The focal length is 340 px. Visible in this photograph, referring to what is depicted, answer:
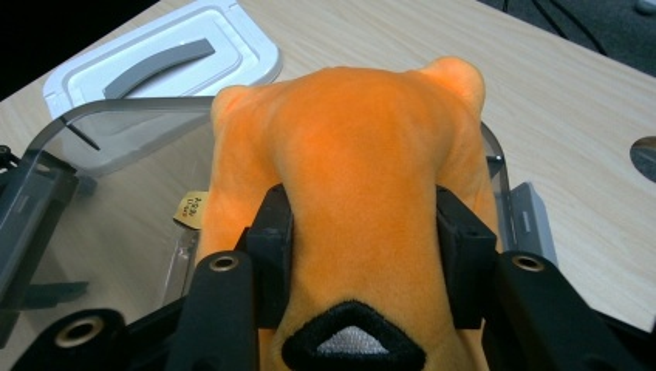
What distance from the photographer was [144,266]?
0.919ft

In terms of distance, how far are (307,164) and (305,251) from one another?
0.02 metres

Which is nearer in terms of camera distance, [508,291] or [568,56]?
[508,291]

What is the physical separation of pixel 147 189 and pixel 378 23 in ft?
0.99

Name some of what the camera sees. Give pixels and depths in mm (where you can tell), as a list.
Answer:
- plush toy [356,178]: 78 mm
- small yellow tag [187,209]

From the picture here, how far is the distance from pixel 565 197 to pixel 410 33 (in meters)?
0.23

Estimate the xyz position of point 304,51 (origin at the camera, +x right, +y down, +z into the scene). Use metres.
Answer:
(-0.025, -0.149, 0.370)

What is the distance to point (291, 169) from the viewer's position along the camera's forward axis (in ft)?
0.28

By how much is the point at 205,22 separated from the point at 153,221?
25.0 centimetres

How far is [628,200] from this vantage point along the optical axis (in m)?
0.27

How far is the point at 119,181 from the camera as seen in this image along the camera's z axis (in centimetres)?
32.0

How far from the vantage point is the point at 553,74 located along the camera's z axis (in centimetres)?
32.7

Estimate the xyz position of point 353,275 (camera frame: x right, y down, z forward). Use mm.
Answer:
(6, 19, 73)

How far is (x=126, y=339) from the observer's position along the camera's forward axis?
2.36 inches

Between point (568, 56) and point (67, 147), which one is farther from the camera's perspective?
point (568, 56)

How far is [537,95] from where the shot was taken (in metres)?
0.32

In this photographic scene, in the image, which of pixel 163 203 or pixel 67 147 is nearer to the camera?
pixel 67 147

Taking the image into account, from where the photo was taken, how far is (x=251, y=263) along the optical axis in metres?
0.07
